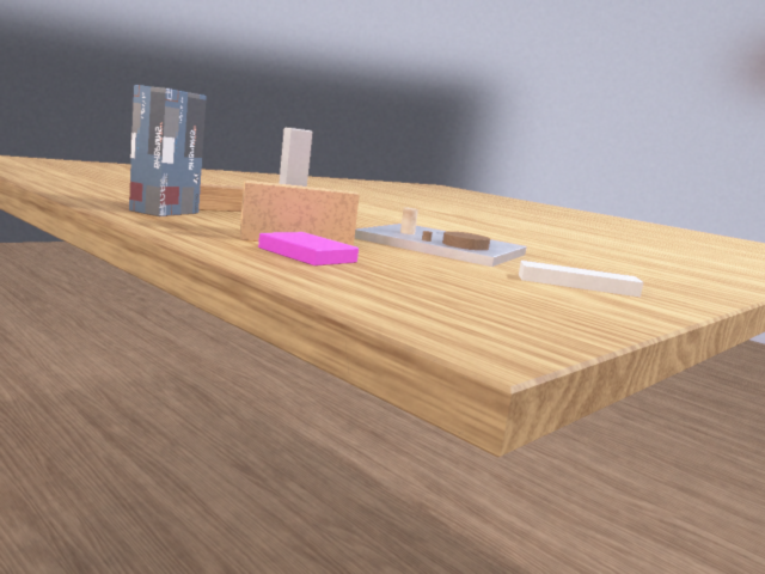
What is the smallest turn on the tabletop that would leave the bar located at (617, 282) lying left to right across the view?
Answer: 6°.
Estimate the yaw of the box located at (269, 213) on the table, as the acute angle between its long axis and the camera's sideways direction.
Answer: 16°.
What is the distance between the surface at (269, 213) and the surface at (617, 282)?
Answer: 25.9 cm.
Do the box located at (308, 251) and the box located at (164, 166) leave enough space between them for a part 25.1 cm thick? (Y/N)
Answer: N.
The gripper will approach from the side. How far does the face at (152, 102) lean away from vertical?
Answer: 0°.
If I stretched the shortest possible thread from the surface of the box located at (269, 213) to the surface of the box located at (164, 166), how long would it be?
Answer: 9.3 cm.
